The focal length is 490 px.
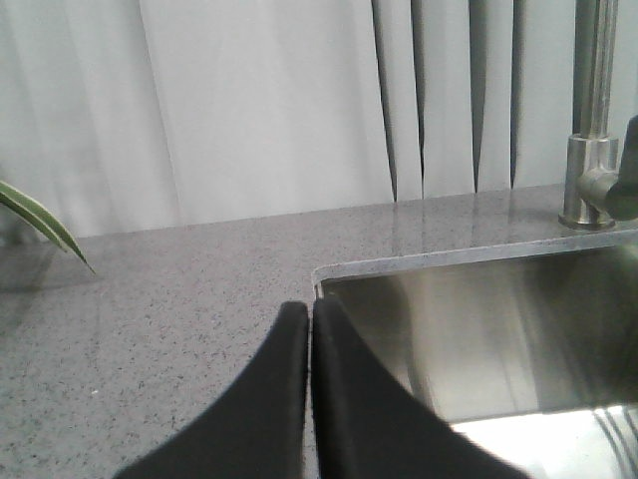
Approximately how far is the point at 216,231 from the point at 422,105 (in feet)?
0.971

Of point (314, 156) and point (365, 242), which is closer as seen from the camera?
point (365, 242)

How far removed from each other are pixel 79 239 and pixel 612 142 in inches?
23.93

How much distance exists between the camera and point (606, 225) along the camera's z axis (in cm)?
48.5

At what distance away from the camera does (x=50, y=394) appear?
32.8cm

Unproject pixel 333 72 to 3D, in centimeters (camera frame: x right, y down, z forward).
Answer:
(3.7, -18.0, 58.9)

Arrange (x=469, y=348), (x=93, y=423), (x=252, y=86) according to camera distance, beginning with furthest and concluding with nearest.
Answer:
(x=252, y=86)
(x=469, y=348)
(x=93, y=423)

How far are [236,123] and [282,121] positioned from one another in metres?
0.056

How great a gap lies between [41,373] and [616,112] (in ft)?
2.230

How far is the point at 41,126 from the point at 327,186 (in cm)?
34.8

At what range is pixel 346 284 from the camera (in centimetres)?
48.3

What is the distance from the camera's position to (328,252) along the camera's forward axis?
508 millimetres

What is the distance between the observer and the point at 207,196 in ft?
2.040

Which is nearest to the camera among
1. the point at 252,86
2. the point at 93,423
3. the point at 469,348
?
the point at 93,423

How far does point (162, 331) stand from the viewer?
0.390 m

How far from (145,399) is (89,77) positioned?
405 mm

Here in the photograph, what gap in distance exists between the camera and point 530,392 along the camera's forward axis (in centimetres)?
52.7

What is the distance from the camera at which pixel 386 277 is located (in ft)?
1.588

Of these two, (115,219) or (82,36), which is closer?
(82,36)

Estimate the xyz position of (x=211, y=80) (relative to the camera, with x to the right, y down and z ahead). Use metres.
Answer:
(-0.106, -0.167, 0.580)

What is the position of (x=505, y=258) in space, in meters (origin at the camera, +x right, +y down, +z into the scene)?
(0.201, 0.036, 0.485)

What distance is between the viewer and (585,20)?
0.446 meters

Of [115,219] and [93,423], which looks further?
[115,219]
